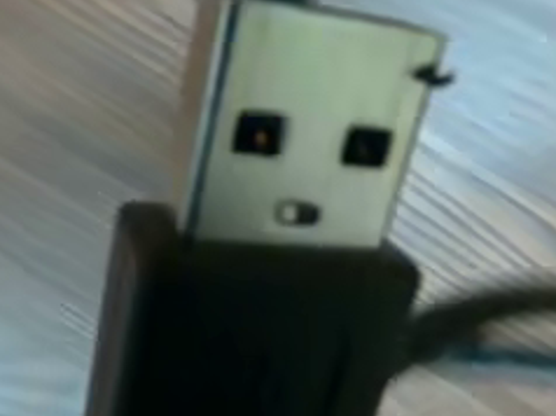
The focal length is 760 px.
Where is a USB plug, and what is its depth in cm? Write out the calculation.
Position in the image: (309, 78)
Endpoints: (288, 243), (323, 9)
Span in pixels = sqrt((323 - 288)^2 + (243 - 9)^2) = 237 px
Real span ≈ 2.2 cm
Depth = focal length * real span / span in pixels = 760 * 2.2 / 237 = 7.1 cm
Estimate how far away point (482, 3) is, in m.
0.289
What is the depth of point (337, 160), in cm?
7.2
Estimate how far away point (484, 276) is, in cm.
31.1
